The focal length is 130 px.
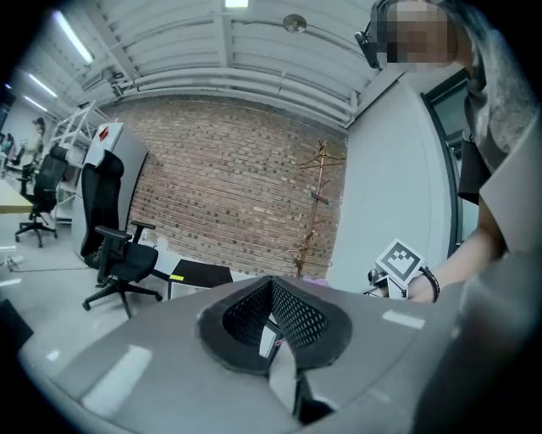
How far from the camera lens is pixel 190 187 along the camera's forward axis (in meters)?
1.279

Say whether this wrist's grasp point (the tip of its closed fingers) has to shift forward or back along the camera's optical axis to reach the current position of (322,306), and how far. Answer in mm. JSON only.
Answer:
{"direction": "back", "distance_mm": 47}

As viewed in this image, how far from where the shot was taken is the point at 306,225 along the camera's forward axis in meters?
1.444

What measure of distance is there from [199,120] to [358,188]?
212.9 centimetres

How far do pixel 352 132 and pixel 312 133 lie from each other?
0.640m

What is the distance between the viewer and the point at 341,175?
60.53 inches

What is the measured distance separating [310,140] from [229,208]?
133.2 centimetres

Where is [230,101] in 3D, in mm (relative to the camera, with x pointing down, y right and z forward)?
(-1576, -540, 1363)

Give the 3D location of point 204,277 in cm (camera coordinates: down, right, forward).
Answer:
(41.4, -44.5, 76.5)

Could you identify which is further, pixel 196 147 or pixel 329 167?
pixel 329 167

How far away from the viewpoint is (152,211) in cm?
119.9

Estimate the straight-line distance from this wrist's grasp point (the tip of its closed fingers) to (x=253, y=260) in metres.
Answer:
1.328

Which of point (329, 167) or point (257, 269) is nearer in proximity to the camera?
point (257, 269)

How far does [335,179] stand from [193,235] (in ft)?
6.020

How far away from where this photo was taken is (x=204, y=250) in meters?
1.282

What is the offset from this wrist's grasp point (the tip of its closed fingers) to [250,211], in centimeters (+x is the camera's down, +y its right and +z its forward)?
(-10.7, -22.4, 125.3)

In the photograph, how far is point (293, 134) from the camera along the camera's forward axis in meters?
1.462

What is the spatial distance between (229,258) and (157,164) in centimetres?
144.6

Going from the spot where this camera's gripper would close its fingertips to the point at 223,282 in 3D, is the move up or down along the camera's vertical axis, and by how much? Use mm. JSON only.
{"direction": "down", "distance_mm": 394}

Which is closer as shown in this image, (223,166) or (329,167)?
(223,166)

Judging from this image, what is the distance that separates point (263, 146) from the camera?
1405 mm

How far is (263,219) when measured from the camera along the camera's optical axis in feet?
4.528

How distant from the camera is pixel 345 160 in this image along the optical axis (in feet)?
5.109

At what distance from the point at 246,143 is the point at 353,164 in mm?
1363

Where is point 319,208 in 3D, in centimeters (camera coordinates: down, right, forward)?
(-10.0, 59.0, 147.4)
